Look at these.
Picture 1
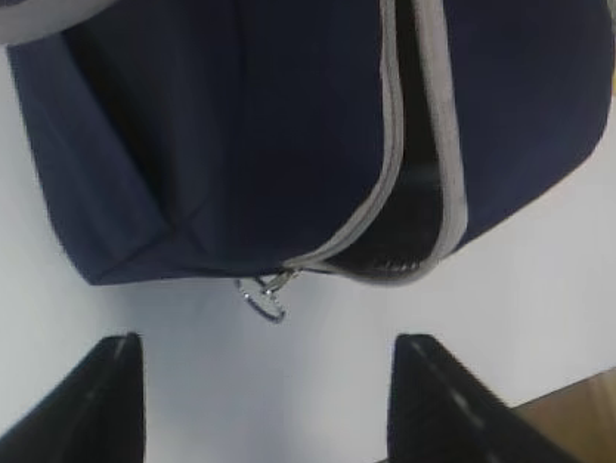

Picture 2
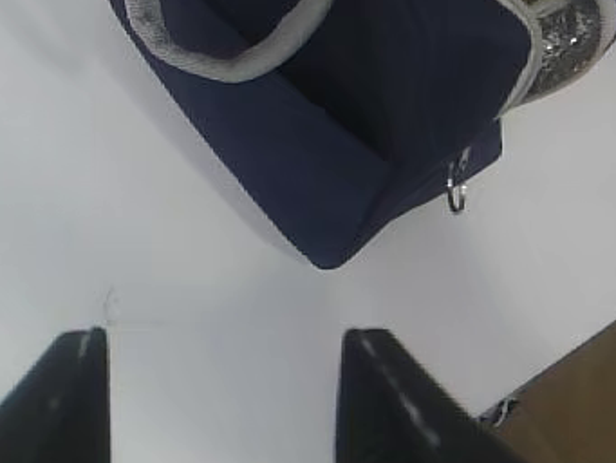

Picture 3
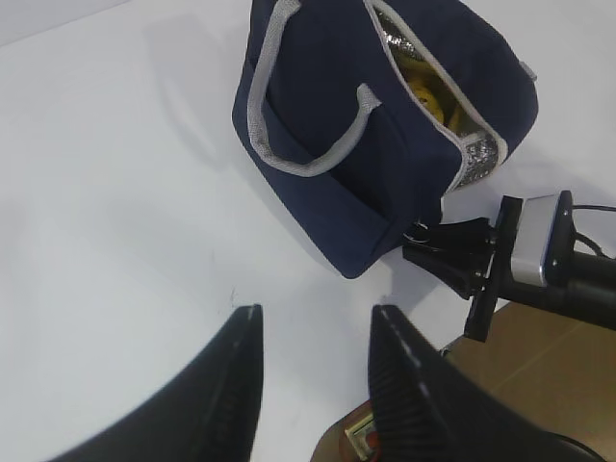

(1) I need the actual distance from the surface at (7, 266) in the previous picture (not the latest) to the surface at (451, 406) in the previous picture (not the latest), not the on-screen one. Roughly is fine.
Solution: roughly 47 centimetres
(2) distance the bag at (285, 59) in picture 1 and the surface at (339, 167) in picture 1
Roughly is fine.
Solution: The distance is about 3 centimetres.
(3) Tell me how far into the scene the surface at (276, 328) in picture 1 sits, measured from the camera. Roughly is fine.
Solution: Roughly 42 centimetres.
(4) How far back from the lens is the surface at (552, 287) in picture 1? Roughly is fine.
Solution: The surface at (552, 287) in picture 1 sits about 50 centimetres away.
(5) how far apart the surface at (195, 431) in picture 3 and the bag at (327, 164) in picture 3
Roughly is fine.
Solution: Approximately 35 centimetres.
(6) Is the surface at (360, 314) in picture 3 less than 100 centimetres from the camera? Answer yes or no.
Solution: Yes.
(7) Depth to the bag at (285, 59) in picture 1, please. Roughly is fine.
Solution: It's 18 centimetres away.
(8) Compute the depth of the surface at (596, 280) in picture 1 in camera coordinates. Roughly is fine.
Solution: Approximately 51 centimetres.
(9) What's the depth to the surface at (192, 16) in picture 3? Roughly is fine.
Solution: Roughly 66 centimetres.
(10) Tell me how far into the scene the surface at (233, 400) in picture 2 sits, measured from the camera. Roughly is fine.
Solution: Roughly 52 centimetres from the viewpoint.
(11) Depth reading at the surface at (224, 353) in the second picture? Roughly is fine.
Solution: The surface at (224, 353) in the second picture sits about 53 centimetres away.
